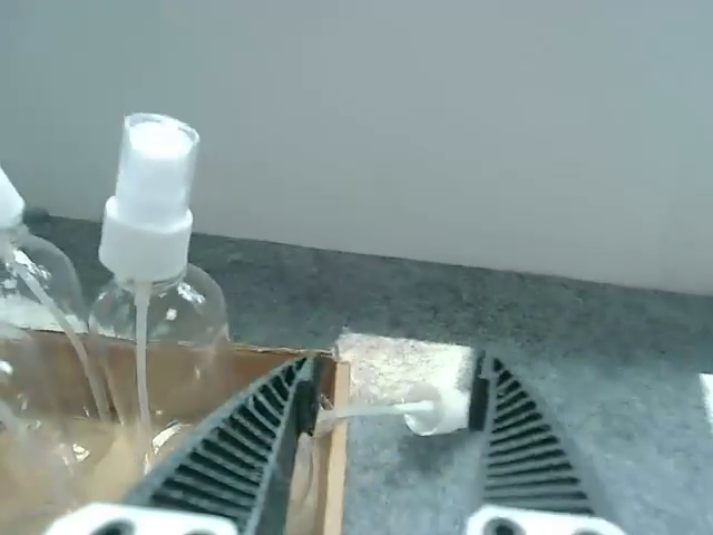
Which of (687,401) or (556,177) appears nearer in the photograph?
(687,401)

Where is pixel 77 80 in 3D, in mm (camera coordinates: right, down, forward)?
(-192, -124, 332)

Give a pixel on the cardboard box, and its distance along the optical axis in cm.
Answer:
[334, 446], 17.5 cm

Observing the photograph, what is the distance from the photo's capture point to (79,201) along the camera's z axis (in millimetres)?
377

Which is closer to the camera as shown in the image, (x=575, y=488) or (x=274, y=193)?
(x=575, y=488)

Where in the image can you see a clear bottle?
(156, 323)

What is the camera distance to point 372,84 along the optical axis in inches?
12.59

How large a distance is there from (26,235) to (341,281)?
0.675ft

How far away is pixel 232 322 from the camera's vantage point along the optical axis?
295mm

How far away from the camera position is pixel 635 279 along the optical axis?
377mm

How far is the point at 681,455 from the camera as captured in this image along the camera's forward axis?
0.242 meters

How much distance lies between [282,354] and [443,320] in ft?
0.436

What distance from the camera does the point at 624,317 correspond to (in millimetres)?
342

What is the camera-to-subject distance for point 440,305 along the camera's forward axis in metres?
0.331

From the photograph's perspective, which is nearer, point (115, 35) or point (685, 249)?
point (115, 35)

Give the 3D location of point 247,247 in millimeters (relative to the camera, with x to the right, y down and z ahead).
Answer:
(-90, -15, 370)

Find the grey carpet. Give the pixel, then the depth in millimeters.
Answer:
[624, 368], 295 millimeters

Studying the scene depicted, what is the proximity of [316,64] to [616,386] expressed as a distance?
0.260 metres

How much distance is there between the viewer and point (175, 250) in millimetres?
148

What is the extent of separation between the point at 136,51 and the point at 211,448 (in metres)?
0.310
